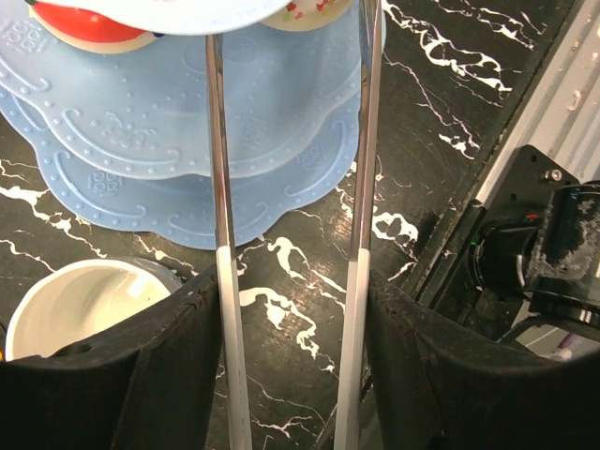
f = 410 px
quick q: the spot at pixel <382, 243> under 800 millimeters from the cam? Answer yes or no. yes
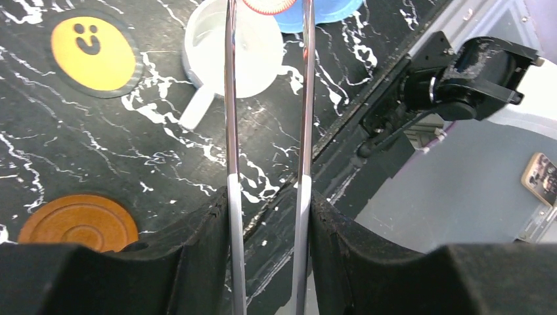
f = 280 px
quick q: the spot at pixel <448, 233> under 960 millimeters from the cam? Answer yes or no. yes
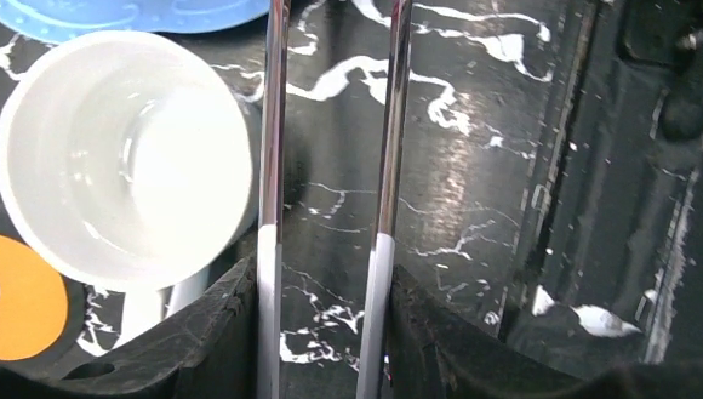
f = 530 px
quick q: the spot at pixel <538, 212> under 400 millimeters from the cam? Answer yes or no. yes
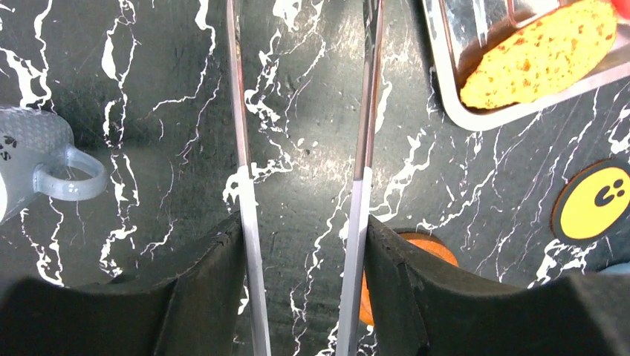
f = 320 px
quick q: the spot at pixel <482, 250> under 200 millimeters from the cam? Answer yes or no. no
